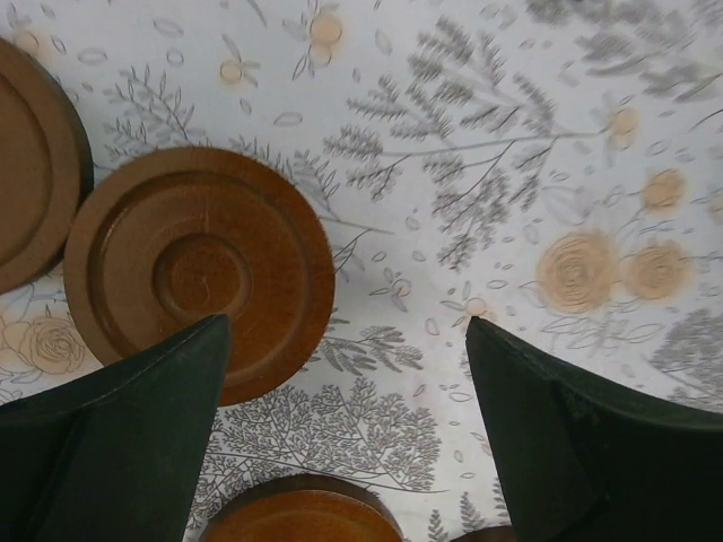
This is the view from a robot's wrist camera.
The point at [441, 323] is zero inches above the work surface.
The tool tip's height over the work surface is two inches.
